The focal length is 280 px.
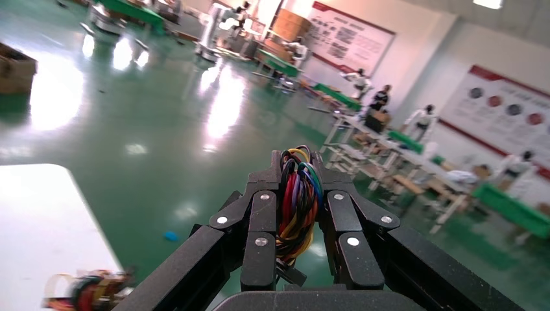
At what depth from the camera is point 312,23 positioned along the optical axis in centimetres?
859.2

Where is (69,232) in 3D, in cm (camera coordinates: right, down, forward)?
(-54.0, 19.2, 73.0)

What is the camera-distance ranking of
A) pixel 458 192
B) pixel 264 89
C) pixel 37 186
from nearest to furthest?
pixel 37 186 → pixel 458 192 → pixel 264 89

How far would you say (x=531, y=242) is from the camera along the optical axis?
18.190 ft

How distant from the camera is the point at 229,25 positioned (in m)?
8.28

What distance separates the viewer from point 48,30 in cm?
380.2

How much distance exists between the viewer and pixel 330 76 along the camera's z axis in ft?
27.22

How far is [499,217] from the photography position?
5.67 m

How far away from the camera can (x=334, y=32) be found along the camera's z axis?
8.24m

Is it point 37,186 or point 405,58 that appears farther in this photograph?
point 405,58

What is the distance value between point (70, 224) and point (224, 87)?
4.90m

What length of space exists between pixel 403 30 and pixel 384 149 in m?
4.45

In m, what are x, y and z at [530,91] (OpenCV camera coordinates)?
(5.427, -1.434, 5.991)

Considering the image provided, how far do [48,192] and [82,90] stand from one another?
2556 mm

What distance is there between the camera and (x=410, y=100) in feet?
23.64

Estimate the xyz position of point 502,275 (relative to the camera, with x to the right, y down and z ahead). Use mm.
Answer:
(2965, 1539, 3676)

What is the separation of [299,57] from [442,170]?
234.12 inches

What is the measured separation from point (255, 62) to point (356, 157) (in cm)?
670.6

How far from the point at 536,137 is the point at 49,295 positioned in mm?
8142

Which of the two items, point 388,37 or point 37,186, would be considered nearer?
point 37,186

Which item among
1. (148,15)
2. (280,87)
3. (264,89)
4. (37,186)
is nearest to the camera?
(37,186)

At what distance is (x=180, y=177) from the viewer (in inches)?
92.74
